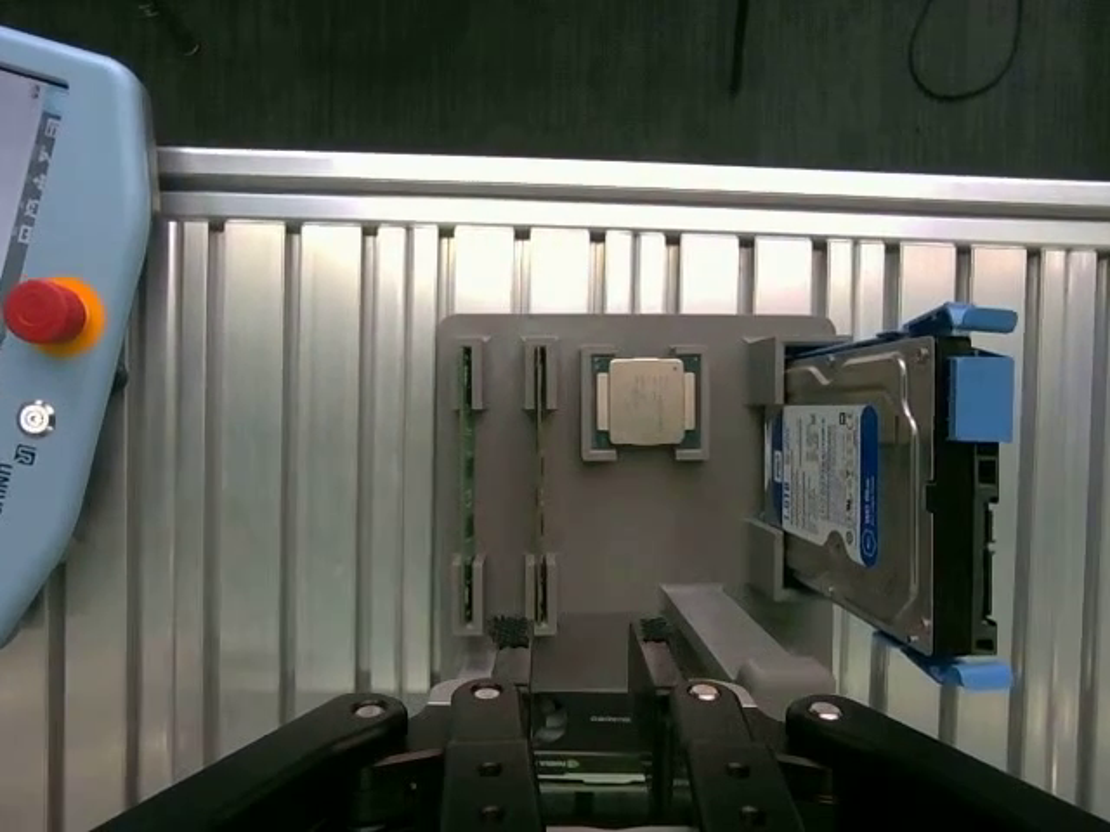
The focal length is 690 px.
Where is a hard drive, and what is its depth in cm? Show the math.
Position in the image: (888, 429)
Edges: (889, 338), (889, 635)
Size in the image = 635 - 338 = 297 px
Real size ≈ 10.2 cm
Distance = focal length · real size / size in the image = 690 · 10.2 / 297 = 23.7 cm
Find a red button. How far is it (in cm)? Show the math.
Position in the image: (44, 312)
Edges: (45, 281), (45, 344)
Size in the image = 344 - 281 = 63 px
Real size ≈ 2.8 cm
Distance = focal length · real size / size in the image = 690 · 2.8 / 63 = 30.7 cm
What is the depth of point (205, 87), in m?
1.171
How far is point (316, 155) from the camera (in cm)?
35.4
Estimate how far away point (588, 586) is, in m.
0.355
